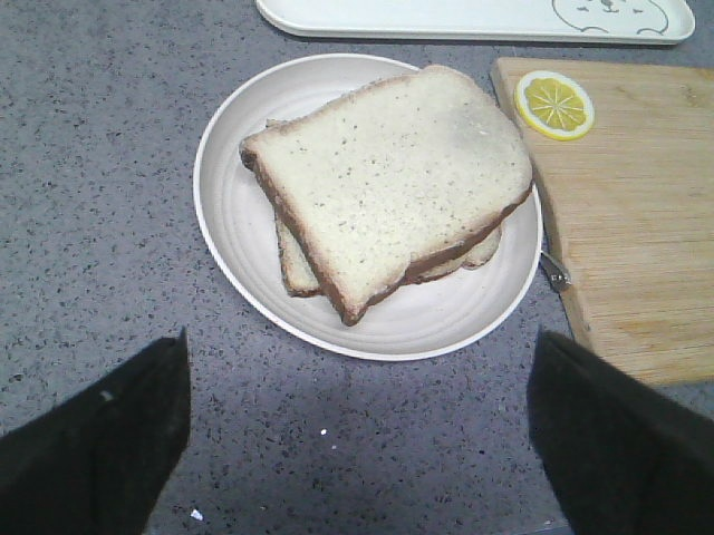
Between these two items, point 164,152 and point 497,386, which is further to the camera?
point 164,152

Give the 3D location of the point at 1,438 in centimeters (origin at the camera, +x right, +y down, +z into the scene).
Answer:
(-4.4, 2.4, 6.9)

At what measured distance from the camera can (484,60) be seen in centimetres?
41.5

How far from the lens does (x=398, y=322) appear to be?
0.970 ft

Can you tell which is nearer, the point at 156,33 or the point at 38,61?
the point at 38,61

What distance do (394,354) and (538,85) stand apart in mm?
235

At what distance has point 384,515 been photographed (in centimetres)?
25.5

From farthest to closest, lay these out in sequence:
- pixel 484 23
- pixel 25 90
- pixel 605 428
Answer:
pixel 484 23 → pixel 25 90 → pixel 605 428

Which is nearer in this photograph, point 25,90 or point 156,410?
point 156,410

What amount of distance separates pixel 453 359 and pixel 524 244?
81 millimetres

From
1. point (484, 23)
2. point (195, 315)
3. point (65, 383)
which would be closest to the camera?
point (65, 383)

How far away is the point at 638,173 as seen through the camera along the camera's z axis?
37.8cm

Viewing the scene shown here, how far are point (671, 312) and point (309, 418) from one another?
22.4 cm

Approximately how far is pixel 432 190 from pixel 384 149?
33 millimetres

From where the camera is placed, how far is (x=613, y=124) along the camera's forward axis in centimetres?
39.5

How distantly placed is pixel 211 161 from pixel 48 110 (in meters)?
0.10

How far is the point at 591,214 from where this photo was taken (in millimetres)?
351

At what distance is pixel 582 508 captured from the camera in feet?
0.28

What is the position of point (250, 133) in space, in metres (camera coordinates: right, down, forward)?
(-0.064, -0.066, 0.328)

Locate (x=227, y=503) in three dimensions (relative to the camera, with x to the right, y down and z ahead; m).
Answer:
(-0.058, 0.115, 0.244)

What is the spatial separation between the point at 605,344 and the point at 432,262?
0.12 meters

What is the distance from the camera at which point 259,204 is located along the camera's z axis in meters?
0.32

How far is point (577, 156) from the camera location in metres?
0.37
